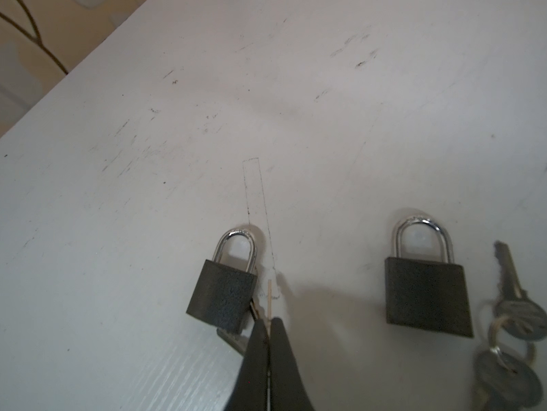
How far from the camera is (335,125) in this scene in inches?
6.38

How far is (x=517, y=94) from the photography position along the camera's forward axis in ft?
0.469

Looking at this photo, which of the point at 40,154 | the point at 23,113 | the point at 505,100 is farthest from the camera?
the point at 23,113

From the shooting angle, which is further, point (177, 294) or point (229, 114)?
point (229, 114)

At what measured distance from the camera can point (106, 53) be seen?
27.4 centimetres

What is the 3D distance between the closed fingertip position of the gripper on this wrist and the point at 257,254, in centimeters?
4.8

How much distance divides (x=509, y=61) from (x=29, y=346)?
0.359 meters

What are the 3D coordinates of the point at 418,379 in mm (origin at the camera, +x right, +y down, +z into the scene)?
(63, 70, 103)

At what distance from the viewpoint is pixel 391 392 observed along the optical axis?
0.337ft

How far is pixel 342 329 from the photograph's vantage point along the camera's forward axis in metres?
0.115

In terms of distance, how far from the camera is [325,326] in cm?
11.7

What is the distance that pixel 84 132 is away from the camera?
0.727ft

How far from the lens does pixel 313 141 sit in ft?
0.528

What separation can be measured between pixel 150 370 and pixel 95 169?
161 millimetres

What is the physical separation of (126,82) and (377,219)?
0.899ft

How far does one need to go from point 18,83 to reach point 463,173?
49.0 centimetres

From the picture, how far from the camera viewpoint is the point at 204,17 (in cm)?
25.8

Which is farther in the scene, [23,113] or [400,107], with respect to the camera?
[23,113]

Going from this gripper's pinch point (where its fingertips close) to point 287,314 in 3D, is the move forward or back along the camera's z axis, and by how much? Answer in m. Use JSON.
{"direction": "forward", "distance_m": 0.027}

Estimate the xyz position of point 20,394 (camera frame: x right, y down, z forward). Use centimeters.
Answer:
(-14.9, 10.4, 13.6)

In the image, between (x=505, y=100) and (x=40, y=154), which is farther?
(x=40, y=154)

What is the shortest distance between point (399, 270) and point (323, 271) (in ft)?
0.119

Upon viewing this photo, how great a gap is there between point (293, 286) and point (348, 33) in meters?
0.200

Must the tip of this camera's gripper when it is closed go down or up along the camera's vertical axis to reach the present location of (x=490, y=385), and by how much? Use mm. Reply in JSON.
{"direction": "down", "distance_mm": 20}

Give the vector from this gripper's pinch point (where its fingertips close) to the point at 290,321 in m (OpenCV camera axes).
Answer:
(0.011, 0.008, 0.026)

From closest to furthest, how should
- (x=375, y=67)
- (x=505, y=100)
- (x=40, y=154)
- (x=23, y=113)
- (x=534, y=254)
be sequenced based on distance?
1. (x=534, y=254)
2. (x=505, y=100)
3. (x=375, y=67)
4. (x=40, y=154)
5. (x=23, y=113)

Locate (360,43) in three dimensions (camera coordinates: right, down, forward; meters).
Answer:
(0.071, -0.125, 0.188)
